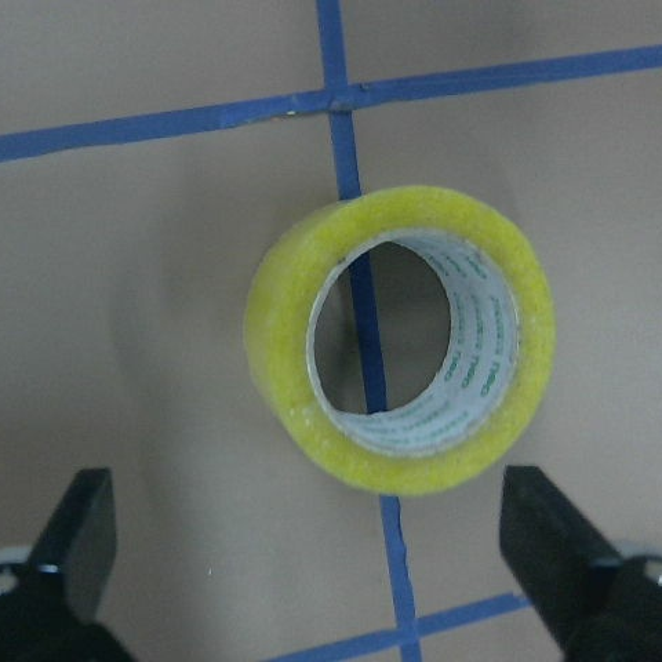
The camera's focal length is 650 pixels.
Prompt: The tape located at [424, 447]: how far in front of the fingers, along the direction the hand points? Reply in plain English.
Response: 76 mm forward.

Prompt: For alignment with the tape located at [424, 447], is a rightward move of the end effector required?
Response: Yes

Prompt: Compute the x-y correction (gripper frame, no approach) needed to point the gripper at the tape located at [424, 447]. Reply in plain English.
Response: Go 47 mm right and 21 mm down.

